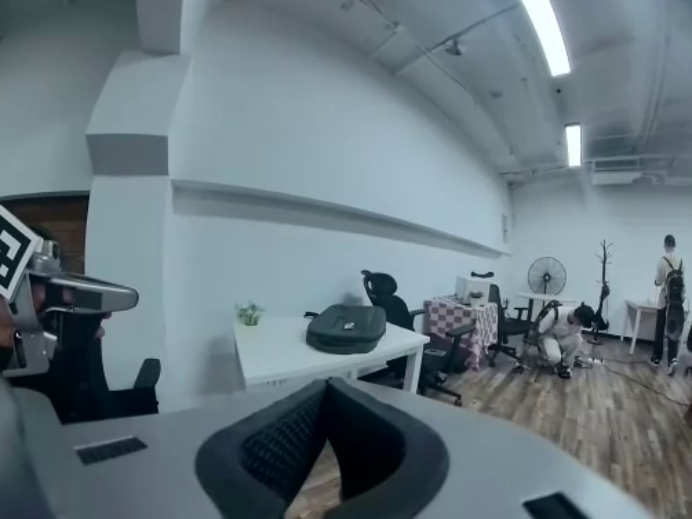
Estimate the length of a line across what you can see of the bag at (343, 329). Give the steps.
Real size ≈ 31.3 cm
Opposite edges: (308, 329), (385, 329)
Size in the image = 385 - 308 = 77 px
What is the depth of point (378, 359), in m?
0.76
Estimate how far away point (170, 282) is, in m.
0.97
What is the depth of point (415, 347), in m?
0.87
